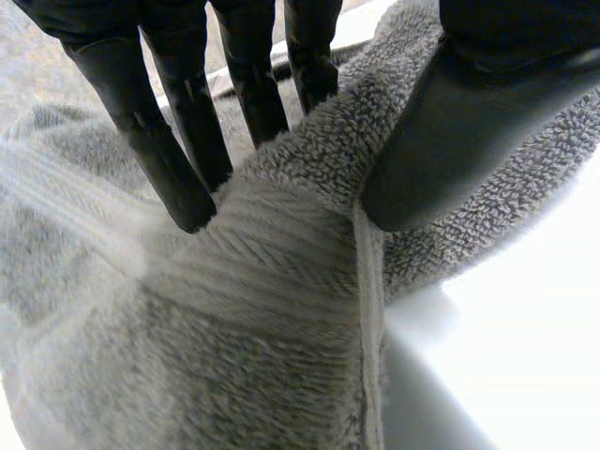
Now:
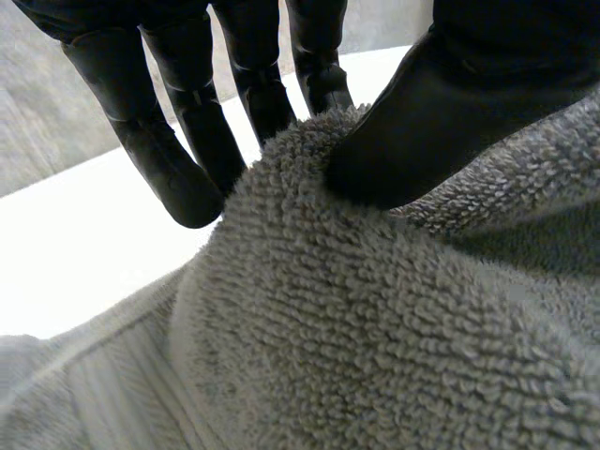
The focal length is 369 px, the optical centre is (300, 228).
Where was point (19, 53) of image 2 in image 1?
out of view
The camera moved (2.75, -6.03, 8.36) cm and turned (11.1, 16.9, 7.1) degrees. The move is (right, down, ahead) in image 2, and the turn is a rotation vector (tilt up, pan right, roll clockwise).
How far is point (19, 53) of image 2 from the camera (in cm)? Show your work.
In image 1: out of view, so can't triangulate
Estimated depth ≈ 47.4 cm
